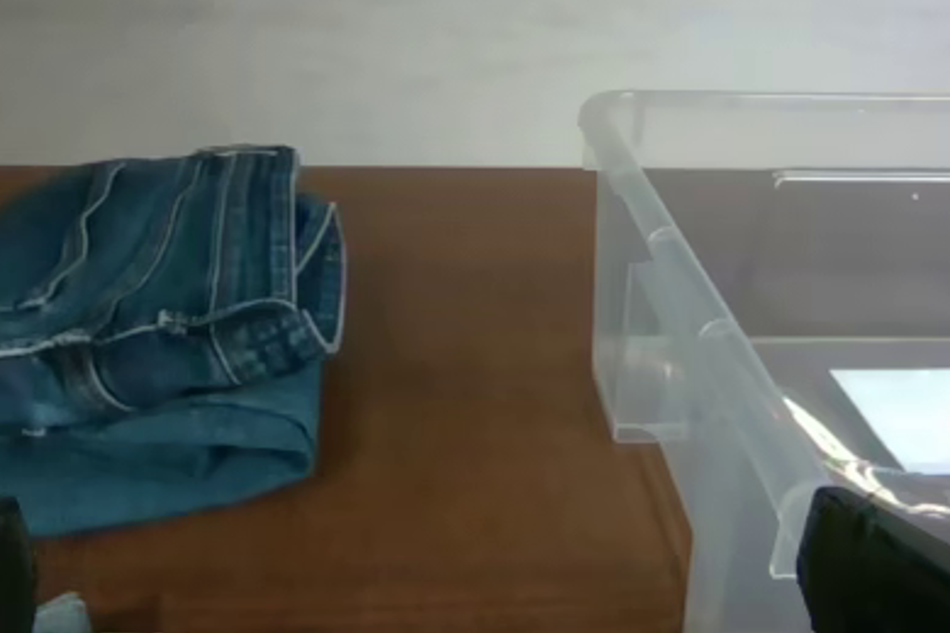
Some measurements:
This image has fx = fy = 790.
Would the container seen at [900, 266] mostly fit inside a crop of the image's left half? Answer: no
Which way should I slide the picture under the crop box to centre the jeans seen at [76, 373], right or left? Answer: right
If the image were mistakenly rotated 180 degrees, which side of centre would the container seen at [900, 266] land on, left or right? Answer: left
